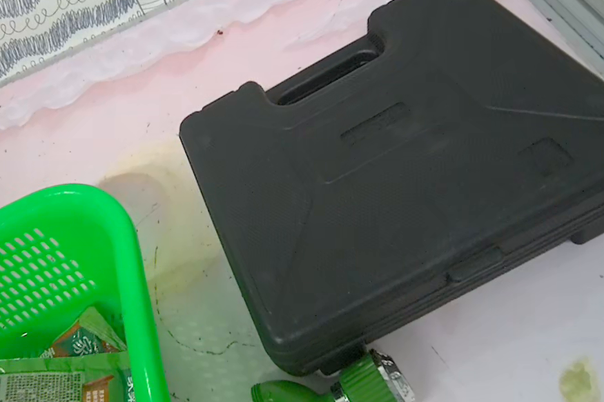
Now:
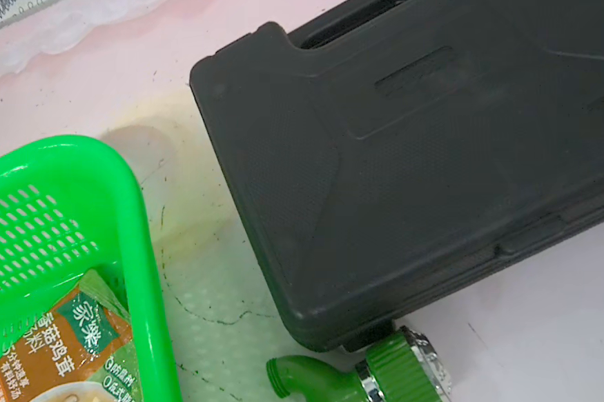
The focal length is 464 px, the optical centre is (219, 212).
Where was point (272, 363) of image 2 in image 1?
[256, 388]
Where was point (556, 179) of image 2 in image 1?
[494, 216]
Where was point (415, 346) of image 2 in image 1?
[381, 366]
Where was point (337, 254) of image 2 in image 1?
[309, 285]
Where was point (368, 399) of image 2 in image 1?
out of view
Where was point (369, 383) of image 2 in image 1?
out of view
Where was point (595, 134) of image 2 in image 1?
[525, 177]
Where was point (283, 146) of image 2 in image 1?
[262, 191]
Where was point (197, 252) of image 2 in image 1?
[187, 288]
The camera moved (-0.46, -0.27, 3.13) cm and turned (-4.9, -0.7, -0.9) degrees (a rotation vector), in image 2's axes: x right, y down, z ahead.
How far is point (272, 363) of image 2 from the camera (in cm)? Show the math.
In image 1: (256, 388)
Lens distortion: small, but non-square pixels can throw off triangulation
Depth by eye ≈ 25.5 cm
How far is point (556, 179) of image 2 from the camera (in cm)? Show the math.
In image 1: (494, 216)
Lens distortion: small
With the camera's turn undone = (494, 216) rotated by (4.9, 0.7, 0.9) degrees = (503, 181)
Parallax in x = 503 - 556 = -53 px
Pixels from centre = 503 - 219 = 284 px
Depth = (focal length × move right - pixels from centre × move ahead) / parallax = (464 × (-0.46) - 284 × 3.13) / (-53) = (-213.44 - 888.92) / (-53) = -1102.36 / (-53) = 20.8 cm
